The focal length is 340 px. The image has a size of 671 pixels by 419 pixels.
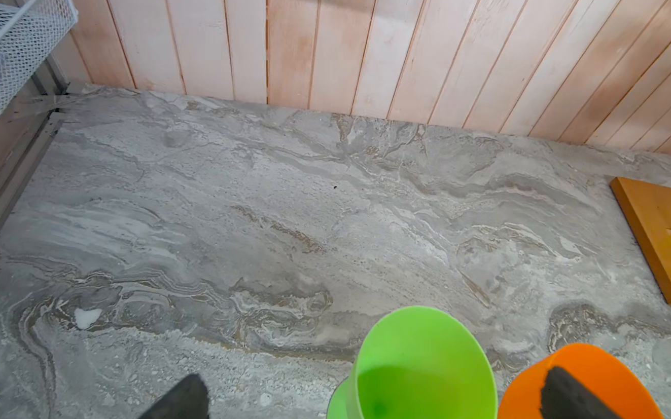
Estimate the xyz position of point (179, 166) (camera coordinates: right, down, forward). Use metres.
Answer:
(-0.192, -0.051, 0.452)

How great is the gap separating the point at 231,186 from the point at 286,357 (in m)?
0.207

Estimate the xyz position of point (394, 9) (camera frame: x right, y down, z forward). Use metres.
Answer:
(0.083, -0.257, 0.451)

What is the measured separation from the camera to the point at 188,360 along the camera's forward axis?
1.110 ft

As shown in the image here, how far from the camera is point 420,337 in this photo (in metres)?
0.232

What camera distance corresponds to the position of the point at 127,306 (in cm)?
35.8

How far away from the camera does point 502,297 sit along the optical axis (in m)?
0.412

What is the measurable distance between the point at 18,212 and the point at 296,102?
353 mm

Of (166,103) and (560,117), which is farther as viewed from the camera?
(560,117)

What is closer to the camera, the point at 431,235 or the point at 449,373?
the point at 449,373

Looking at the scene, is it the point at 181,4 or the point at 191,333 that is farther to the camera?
the point at 181,4

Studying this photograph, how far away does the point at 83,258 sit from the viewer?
377 mm

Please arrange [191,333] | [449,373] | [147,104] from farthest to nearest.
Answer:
[147,104]
[191,333]
[449,373]

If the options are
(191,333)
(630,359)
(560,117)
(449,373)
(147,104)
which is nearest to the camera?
(449,373)

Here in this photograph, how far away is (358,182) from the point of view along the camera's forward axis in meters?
0.479

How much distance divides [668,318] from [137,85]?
0.822 meters

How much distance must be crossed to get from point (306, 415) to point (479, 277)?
25.0 centimetres

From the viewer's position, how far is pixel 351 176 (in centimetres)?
48.1

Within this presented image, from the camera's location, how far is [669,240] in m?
0.481

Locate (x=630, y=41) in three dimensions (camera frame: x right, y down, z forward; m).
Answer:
(0.474, -0.252, 0.484)

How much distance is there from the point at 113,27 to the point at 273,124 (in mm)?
225

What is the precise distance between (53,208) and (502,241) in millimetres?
540

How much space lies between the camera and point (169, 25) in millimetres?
467
